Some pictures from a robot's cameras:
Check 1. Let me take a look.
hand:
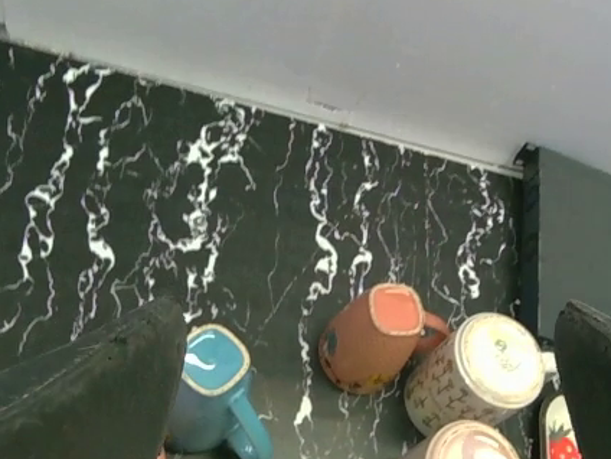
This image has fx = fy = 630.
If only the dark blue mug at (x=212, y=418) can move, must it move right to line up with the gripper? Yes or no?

yes

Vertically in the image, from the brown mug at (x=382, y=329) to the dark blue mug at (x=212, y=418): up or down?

down

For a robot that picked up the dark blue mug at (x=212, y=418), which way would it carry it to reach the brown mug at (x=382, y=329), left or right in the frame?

right

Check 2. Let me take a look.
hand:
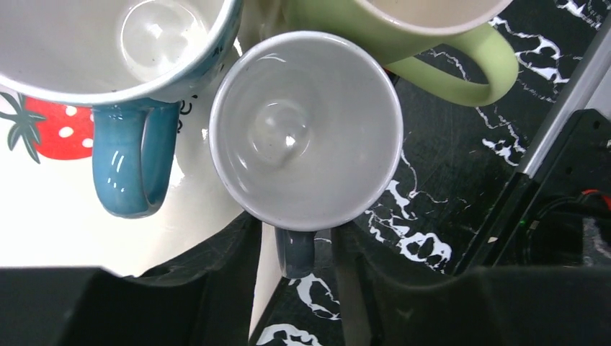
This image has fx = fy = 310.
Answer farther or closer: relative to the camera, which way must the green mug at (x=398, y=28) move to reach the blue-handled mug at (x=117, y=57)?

farther

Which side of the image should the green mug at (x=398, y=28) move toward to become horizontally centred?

left

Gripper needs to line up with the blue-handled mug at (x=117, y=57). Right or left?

left

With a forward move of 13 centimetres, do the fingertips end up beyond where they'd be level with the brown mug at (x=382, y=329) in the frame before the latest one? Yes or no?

no

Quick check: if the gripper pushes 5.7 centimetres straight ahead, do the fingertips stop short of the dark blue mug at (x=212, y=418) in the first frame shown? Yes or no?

yes

